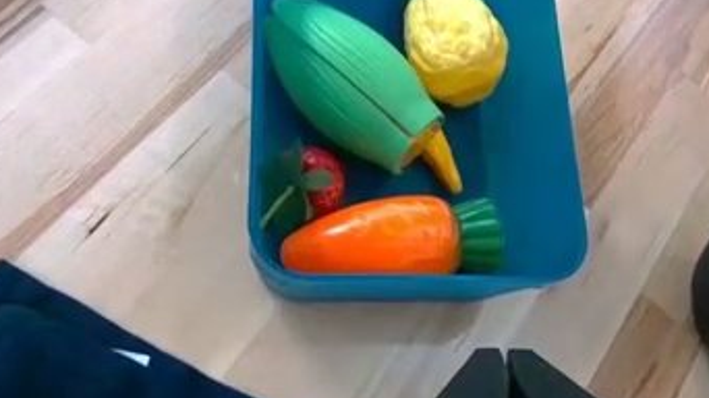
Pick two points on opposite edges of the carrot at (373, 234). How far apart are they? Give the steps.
Real span ≈ 8.4 cm
Edge pixels: (293, 234), (500, 234)
Span in pixels = 500 - 293 = 207 px
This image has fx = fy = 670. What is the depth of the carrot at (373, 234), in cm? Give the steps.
Distance = focal length × real span / span in pixels = 670 × 8.4 / 207 = 27.2 cm
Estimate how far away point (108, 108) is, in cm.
27.8
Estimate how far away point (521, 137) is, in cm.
30.1
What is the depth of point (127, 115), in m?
0.280
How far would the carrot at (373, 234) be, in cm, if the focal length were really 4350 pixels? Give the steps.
Distance = focal length × real span / span in pixels = 4350 × 8.4 / 207 = 176.5 cm
